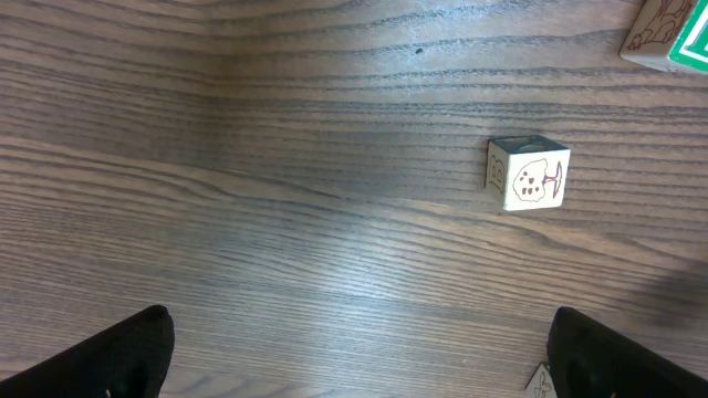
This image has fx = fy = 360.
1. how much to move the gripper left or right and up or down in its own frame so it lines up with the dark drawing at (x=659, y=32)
You'd move 138 mm to the right and 69 mm up.
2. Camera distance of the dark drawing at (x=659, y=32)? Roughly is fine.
It's 161 mm away.
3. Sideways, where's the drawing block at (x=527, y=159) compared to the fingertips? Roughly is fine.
It comes to 83 mm to the right.
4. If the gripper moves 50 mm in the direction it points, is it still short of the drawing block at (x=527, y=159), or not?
Yes
